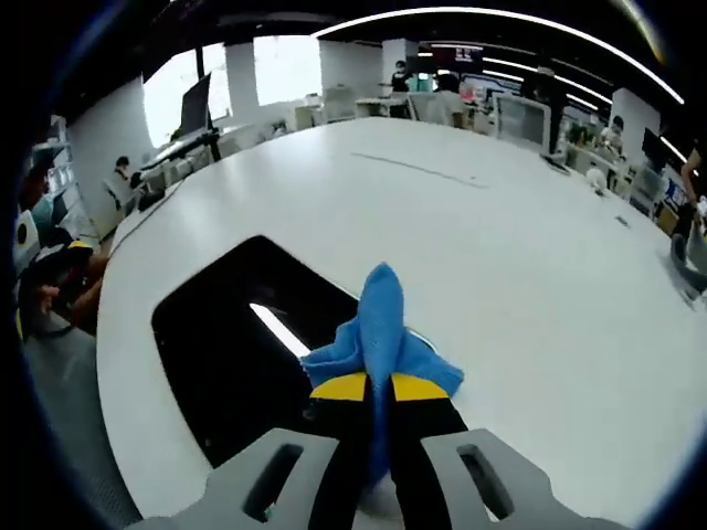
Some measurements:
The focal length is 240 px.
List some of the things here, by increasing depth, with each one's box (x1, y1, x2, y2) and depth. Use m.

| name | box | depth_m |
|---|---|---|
| black glossy panel | [152, 236, 357, 467] | 0.124 |
| office chair | [493, 93, 551, 155] | 1.059 |
| office chair | [407, 93, 436, 123] | 1.643 |
| office chair | [321, 86, 356, 124] | 2.838 |

